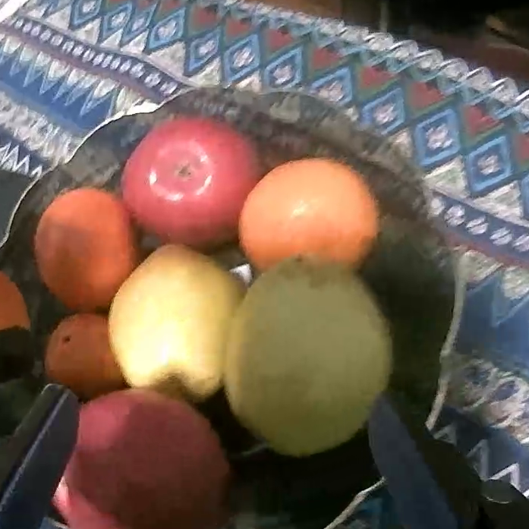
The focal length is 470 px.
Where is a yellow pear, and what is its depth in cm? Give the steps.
Location: (310, 347)
Opposite edges: (259, 437), (354, 275)
Span in pixels = sqrt((354 - 259)^2 + (437 - 275)^2) = 188 px
Physical span: about 7.2 cm
Distance from the camera = focal length * physical span / span in pixels = 470 * 7.2 / 188 = 18.0 cm
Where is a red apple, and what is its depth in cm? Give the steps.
Location: (188, 179)
Opposite edges: (164, 240), (213, 120)
Span in pixels = sqrt((213 - 164)^2 + (240 - 120)^2) = 130 px
Physical span: about 6.5 cm
Distance from the camera = focal length * physical span / span in pixels = 470 * 6.5 / 130 = 23.5 cm
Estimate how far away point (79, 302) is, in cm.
23.4
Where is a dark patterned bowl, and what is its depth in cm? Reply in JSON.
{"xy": [285, 501], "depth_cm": 16.7}
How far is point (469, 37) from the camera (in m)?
0.568
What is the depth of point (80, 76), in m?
0.350
